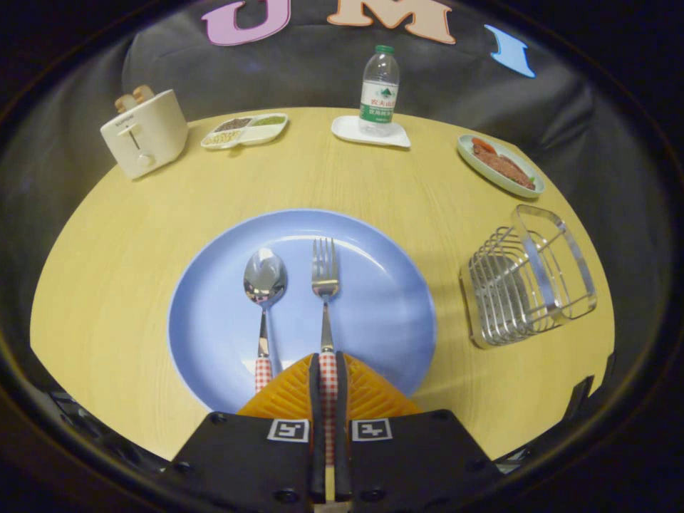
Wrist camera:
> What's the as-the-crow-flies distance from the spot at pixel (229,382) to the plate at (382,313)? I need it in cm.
around 13.3 centimeters
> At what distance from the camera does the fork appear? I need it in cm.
around 18.0 centimeters
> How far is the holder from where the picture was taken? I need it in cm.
around 19.4 centimeters
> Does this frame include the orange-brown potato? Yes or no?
no
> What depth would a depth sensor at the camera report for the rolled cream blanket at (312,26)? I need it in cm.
rolled cream blanket not visible
